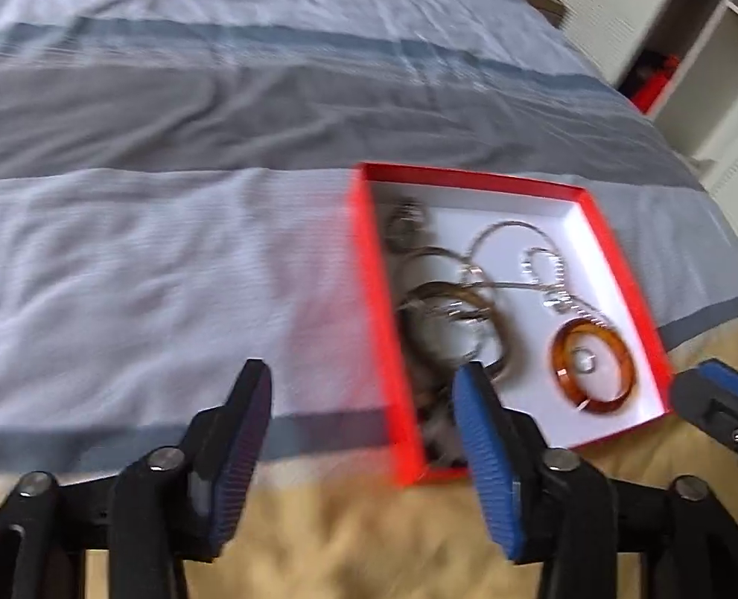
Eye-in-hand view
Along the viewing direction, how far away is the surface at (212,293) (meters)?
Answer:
around 0.256m
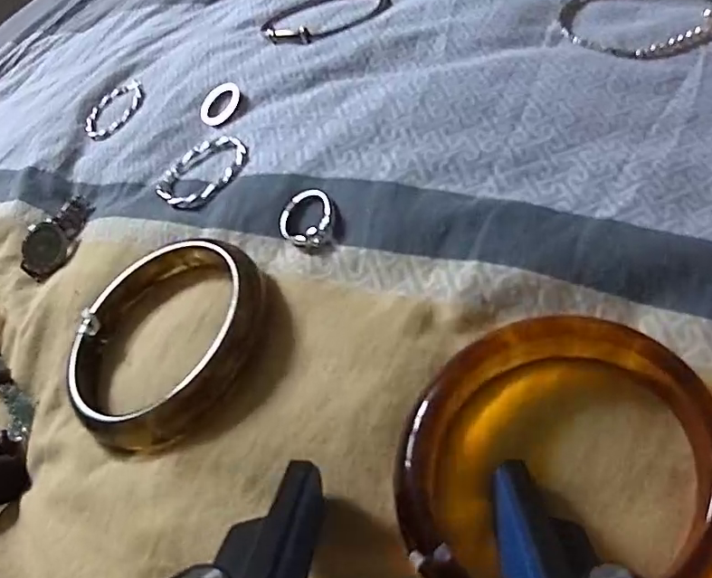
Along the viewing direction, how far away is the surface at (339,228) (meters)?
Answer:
around 0.173m
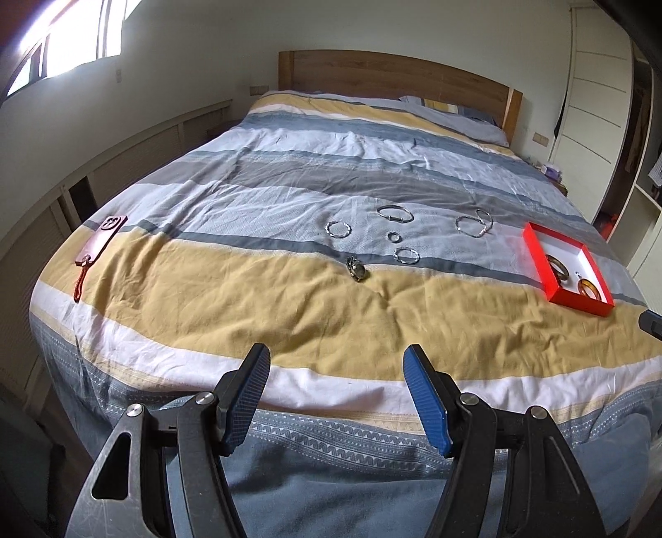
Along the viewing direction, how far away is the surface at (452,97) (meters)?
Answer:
around 1.356m
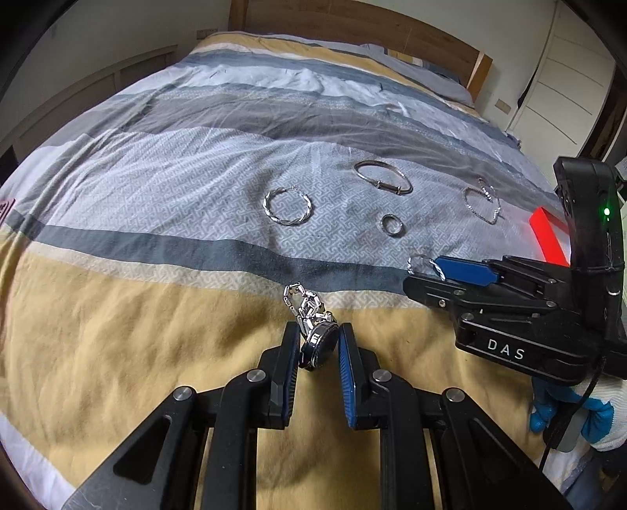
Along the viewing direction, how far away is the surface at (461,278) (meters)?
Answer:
around 0.176m
